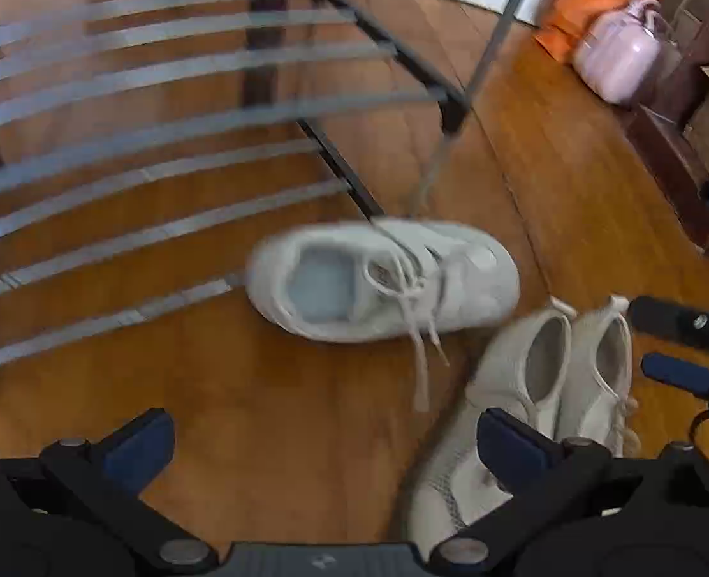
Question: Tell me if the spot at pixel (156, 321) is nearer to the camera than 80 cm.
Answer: yes

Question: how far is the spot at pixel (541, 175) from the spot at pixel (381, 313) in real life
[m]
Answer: around 0.428 m

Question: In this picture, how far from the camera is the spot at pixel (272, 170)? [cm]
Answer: around 51.0 cm

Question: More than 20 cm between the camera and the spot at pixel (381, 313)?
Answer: yes

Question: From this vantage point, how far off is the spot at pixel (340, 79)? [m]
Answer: around 0.671 m

